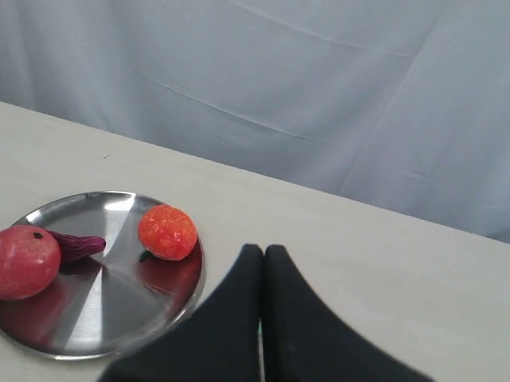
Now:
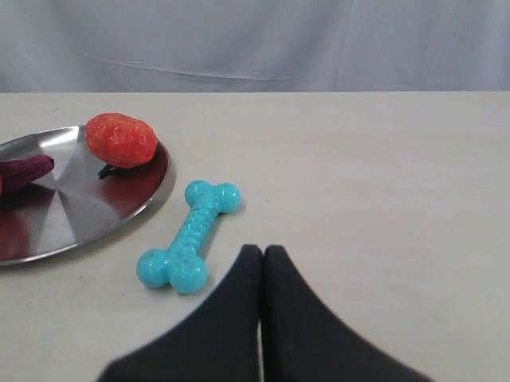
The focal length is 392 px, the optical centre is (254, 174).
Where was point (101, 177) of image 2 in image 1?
[142, 259]
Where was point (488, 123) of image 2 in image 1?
[483, 283]
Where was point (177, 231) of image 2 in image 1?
hidden
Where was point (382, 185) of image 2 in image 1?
[379, 336]
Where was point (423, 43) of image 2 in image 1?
[448, 147]
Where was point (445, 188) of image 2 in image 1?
[430, 354]
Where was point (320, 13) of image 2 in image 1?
[362, 96]
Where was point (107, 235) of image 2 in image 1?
[142, 336]
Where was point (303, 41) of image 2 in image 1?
[339, 114]
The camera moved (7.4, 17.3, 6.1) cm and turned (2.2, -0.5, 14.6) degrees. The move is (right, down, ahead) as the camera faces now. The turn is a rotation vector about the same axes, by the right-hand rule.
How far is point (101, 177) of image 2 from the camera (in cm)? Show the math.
In image 1: (142, 259)
Lens distortion: small
Without the rotation = (142, 259) rotated by (-2.2, 0.5, -14.6) degrees = (172, 300)
Parallax in y = 300 - 177 = 123 px
Pixels from centre = 300 - 174 = 126 px
Depth = (focal length * move down - pixels from centre * move ahead) / parallax = (392 * 17.3 - 126 * 6.1) / 123 = (6781.6 - 768.6) / 123 = 6013 / 123 = 48.9 cm
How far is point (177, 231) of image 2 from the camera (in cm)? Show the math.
In image 1: hidden, so can't triangulate
Estimated depth ≈ 39.7 cm
